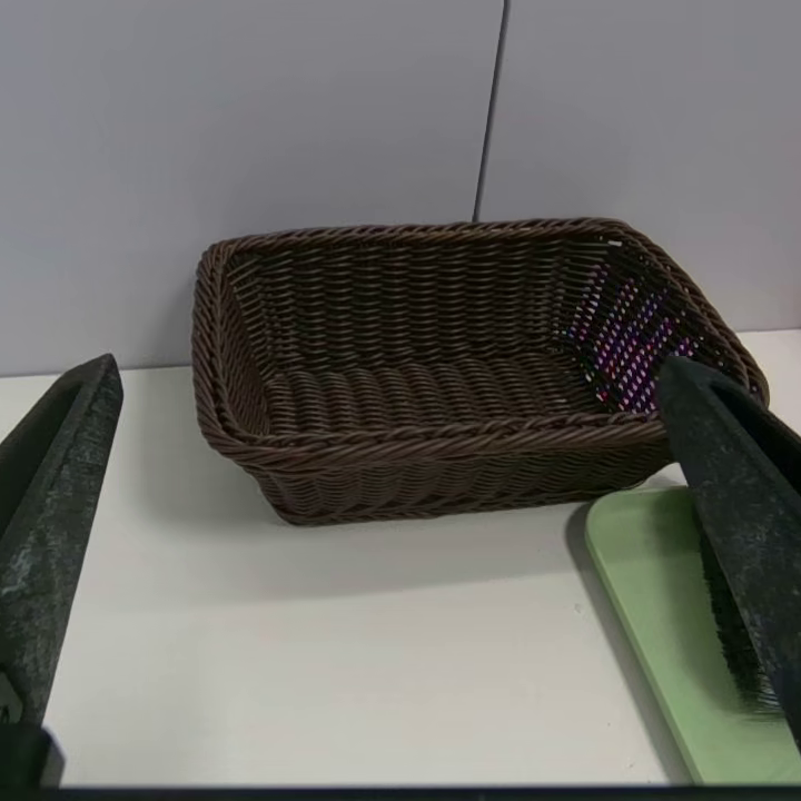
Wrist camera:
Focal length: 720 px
[INFO] camera-to-dark brown basket distance: 52.5 cm
[INFO] the dark brown basket length: 29.7 cm
